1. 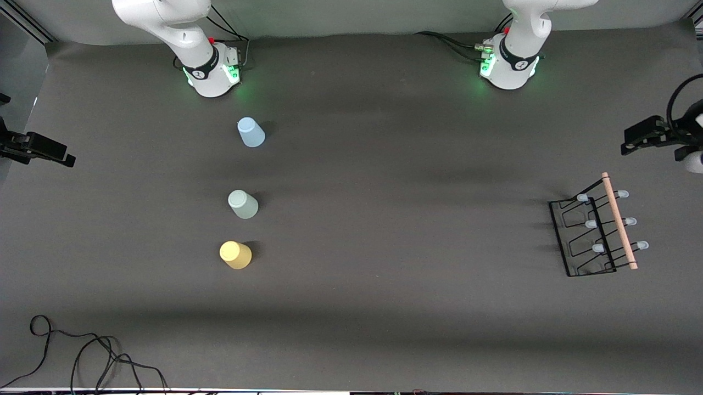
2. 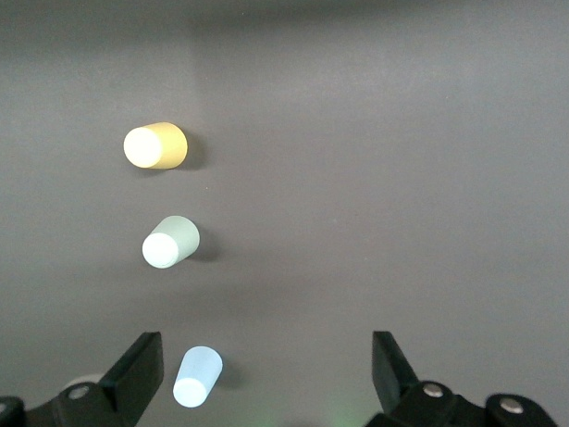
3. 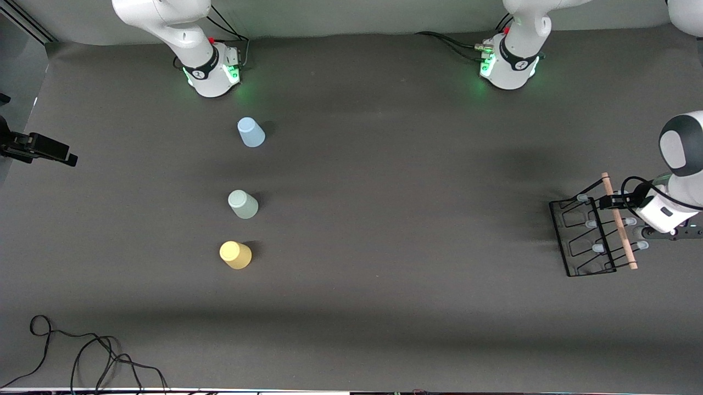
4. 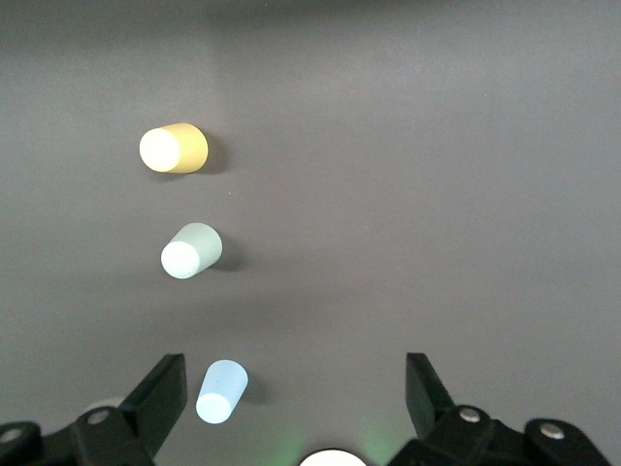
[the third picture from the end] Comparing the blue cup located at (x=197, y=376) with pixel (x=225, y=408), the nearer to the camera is the blue cup located at (x=197, y=376).
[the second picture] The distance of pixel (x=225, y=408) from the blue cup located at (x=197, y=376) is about 6.0 inches.
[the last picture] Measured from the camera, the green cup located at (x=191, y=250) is 20.8 inches away.
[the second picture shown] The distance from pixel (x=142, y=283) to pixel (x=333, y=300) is 13.7 inches.
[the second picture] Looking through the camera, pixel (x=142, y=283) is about 25.5 inches away.
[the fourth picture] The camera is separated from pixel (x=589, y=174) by 22.4 inches.
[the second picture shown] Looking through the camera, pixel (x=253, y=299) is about 25.5 inches away.
